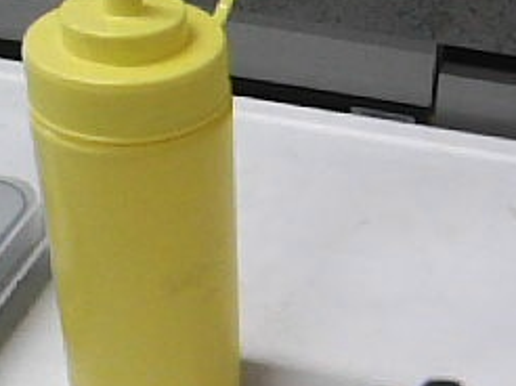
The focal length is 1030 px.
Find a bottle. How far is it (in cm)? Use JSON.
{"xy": [124, 61], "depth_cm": 30.2}
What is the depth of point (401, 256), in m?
0.502
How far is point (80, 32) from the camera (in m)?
0.297
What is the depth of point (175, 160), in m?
0.315
